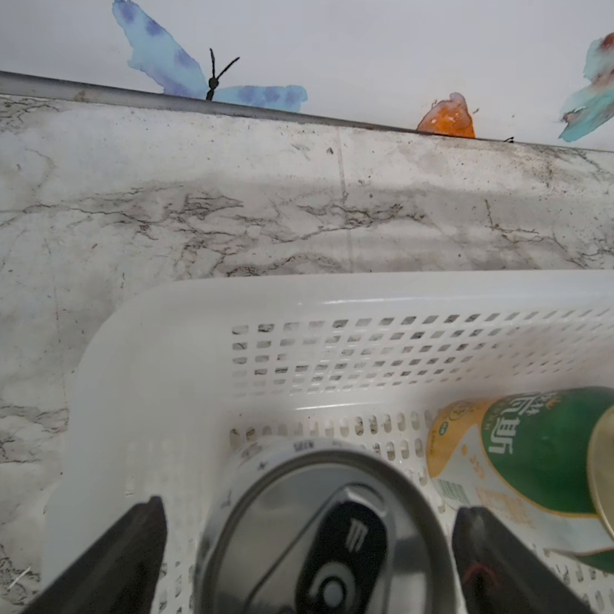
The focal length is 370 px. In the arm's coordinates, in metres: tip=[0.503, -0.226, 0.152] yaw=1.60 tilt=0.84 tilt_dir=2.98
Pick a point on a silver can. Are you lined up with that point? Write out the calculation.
Silver can: pixel (322, 555)
Spot straight below the gripper: (308, 523)
Gap right in the image ≈ -0.001 m
Gap up in the image ≈ -0.003 m
Image right, in the arm's axes = (cos(yaw), sin(yaw)) = (cos(1.60), sin(1.60)) = (-0.029, 1.000)
Image up, in the arm's axes = (-sin(yaw), cos(yaw)) = (-1.000, -0.029)
Move = gap right × image right + gap up × image up = -0.001 × (-0.029, 1.000) + (-0.003) × (-1.000, -0.029) = (0.003, -0.001) m
Goal = tip + move = (0.503, -0.226) + (0.003, -0.001) = (0.506, -0.227) m
Length of the move = √(0.003² + (-0.001)²) = 0.003 m
Lined up (within 0.02 m)? 0.003 < 0.02, so yes
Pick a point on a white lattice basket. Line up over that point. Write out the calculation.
White lattice basket: pixel (219, 361)
Spot straight below the gripper: (308, 523)
Gap right in the image ≈ -0.027 m
Gap up in the image ≈ 0.051 m
Image right, in the arm's axes = (cos(yaw), sin(yaw)) = (cos(1.60), sin(1.60)) = (-0.029, 1.000)
Image up, in the arm's axes = (-sin(yaw), cos(yaw)) = (-1.000, -0.029)
Move = gap right × image right + gap up × image up = -0.027 × (-0.029, 1.000) + 0.051 × (-1.000, -0.029) = (-0.050, -0.028) m
Goal = tip + move = (0.503, -0.226) + (-0.050, -0.028) = (0.453, -0.254) m
Length of the move = √((-0.050)² + (-0.028)²) = 0.057 m
Lined up before moving (within 0.02 m)? 0.057 ≥ 0.02, so no
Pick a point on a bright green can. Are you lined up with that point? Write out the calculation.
Bright green can: pixel (589, 467)
Spot straight below the gripper: (308, 523)
Gap right in the image ≈ 0.099 m
Gap up in the image ≈ 0.011 m
Image right, in the arm's axes = (cos(yaw), sin(yaw)) = (cos(1.60), sin(1.60)) = (-0.029, 1.000)
Image up, in the arm's axes = (-sin(yaw), cos(yaw)) = (-1.000, -0.029)
Move = gap right × image right + gap up × image up = 0.099 × (-0.029, 1.000) + 0.011 × (-1.000, -0.029) = (-0.014, 0.099) m
Goal = tip + move = (0.503, -0.226) + (-0.014, 0.099) = (0.489, -0.127) m
Length of the move = √((-0.014)² + 0.099²) = 0.100 m
Lined up (within 0.02 m)? 0.100 ≥ 0.02, so no
